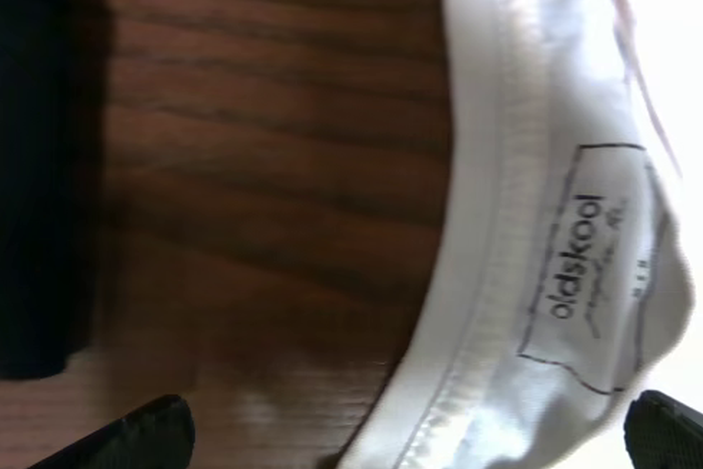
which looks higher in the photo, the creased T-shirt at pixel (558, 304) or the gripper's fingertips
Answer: The creased T-shirt at pixel (558, 304)
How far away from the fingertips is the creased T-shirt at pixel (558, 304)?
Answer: About 5.1 centimeters
